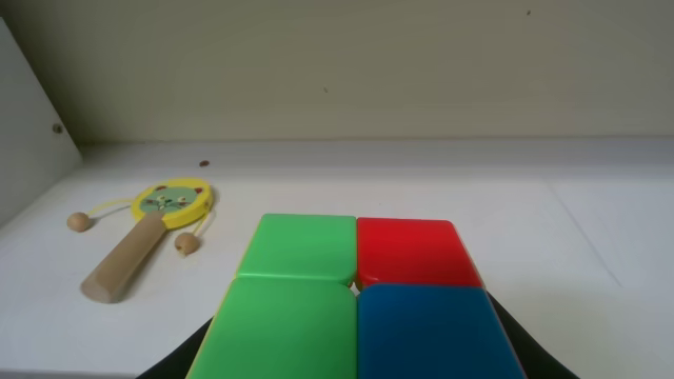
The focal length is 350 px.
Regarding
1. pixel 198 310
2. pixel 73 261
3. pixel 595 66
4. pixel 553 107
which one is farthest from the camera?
pixel 553 107

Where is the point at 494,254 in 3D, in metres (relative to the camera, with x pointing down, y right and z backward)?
(0.036, 0.093, -0.200)

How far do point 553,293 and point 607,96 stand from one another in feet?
0.630

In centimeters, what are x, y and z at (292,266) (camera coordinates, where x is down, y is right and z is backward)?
(1.6, -0.9, -7.5)

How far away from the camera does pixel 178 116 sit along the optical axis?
298mm

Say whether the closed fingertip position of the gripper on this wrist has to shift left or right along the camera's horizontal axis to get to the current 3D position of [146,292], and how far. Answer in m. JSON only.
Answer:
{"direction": "left", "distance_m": 0.101}

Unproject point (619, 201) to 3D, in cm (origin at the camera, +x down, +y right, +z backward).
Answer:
(0.6, 19.6, -23.5)

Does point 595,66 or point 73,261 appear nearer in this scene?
point 73,261

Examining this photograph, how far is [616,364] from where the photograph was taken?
148 millimetres

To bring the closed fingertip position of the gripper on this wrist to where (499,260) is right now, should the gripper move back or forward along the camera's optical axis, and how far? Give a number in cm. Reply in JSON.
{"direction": "forward", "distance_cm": 9.6}

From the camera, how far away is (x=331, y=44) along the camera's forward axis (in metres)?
0.257

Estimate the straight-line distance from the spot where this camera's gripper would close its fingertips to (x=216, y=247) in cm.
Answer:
13.2

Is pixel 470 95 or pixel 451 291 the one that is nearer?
pixel 451 291

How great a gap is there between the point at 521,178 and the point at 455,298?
0.749 ft

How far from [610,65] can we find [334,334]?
31.3cm

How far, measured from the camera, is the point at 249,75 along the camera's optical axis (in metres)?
0.273

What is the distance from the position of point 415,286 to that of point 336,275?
0.016 meters

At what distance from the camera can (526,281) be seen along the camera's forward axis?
0.604 feet

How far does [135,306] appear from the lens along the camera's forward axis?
177mm

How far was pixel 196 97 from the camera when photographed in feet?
0.941

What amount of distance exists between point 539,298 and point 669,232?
11.1 centimetres

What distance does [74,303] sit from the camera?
179mm

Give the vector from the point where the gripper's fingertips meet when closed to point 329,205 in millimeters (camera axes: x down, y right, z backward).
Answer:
(-21, -5, -141)

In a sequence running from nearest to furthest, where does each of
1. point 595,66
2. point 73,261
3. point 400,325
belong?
point 400,325 < point 73,261 < point 595,66

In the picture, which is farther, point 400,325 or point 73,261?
point 73,261

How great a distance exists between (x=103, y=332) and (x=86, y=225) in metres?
0.092

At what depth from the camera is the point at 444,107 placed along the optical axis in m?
0.285
